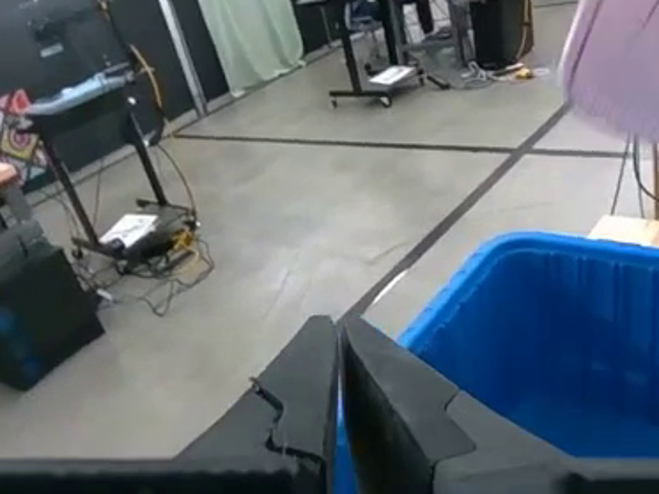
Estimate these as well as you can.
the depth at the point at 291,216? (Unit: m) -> 3.16
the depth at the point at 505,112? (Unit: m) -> 3.57
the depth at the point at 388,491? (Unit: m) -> 0.07
